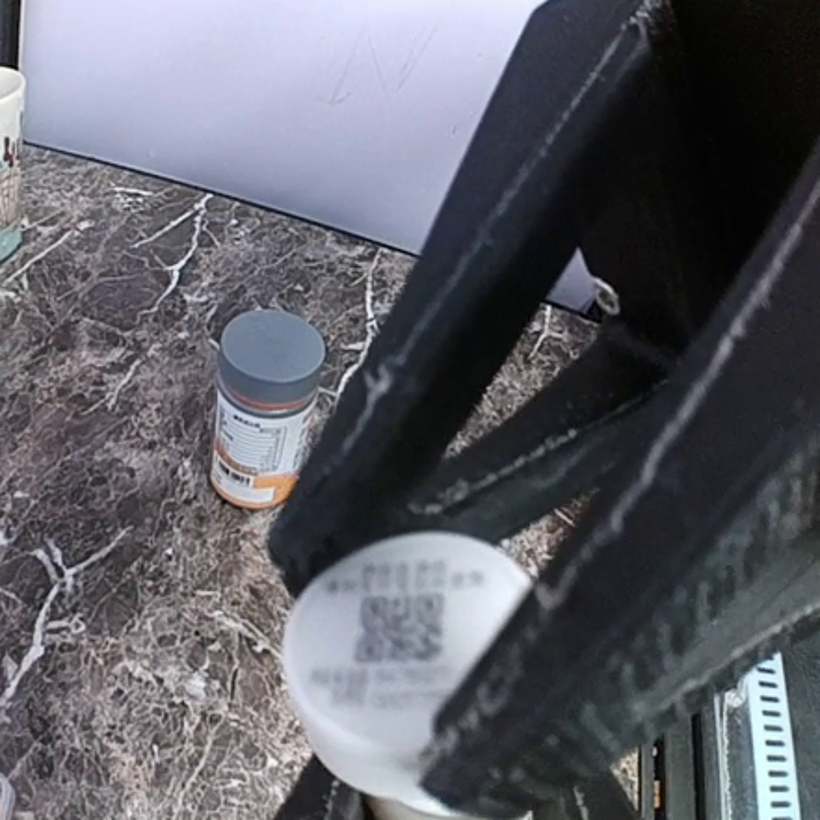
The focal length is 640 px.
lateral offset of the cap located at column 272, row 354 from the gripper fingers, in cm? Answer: 8.2cm left.
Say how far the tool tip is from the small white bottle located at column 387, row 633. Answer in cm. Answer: Distance is 4.9cm.
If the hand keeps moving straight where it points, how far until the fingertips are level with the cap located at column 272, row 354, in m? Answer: It's 0.213m.
